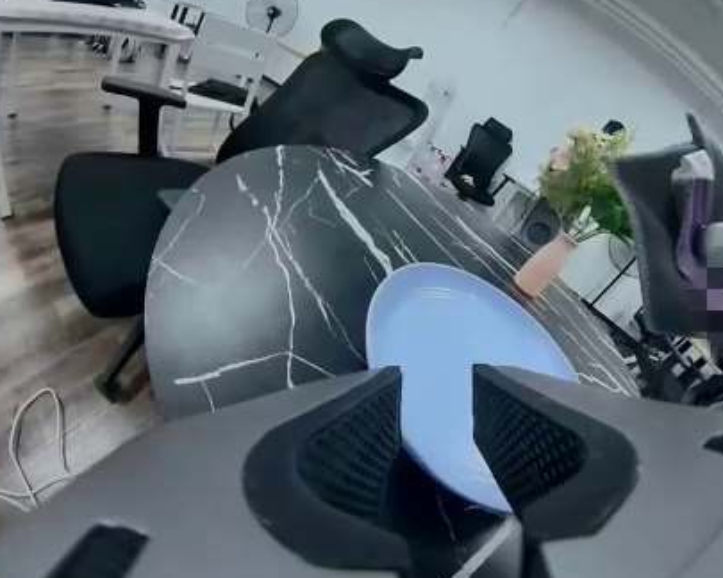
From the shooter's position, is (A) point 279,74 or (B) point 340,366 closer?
(B) point 340,366

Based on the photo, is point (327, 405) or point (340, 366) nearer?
point (327, 405)

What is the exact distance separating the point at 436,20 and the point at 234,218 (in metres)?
3.452

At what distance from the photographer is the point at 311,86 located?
0.719 meters

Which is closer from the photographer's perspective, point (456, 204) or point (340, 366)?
point (340, 366)

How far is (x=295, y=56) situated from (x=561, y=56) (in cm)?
298.3

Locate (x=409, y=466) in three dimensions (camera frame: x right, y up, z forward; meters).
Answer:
(0.026, -0.118, 0.166)

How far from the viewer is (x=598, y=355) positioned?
37.6cm

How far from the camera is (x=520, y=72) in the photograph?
183.3 centimetres

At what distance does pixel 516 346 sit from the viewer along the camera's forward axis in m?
0.288

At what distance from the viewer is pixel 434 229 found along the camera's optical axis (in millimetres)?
456

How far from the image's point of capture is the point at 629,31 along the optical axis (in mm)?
1004

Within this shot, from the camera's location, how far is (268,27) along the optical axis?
8.848 ft

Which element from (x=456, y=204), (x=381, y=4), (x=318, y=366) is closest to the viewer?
(x=318, y=366)

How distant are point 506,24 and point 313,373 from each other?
3449 mm

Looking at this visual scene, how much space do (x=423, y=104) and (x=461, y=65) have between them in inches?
98.17

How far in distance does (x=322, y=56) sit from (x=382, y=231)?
0.799m

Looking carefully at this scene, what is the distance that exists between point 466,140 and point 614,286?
2322 millimetres

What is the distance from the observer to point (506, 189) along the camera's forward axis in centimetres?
219.2

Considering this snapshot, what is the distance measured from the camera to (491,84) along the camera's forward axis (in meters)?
2.037

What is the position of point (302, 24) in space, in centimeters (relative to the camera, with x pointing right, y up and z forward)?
(-109.4, 358.8, 274.5)

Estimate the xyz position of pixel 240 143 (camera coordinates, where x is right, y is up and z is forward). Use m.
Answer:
(-0.406, 0.435, 0.773)

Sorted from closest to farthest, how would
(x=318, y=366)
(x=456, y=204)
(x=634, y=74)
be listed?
1. (x=318, y=366)
2. (x=456, y=204)
3. (x=634, y=74)
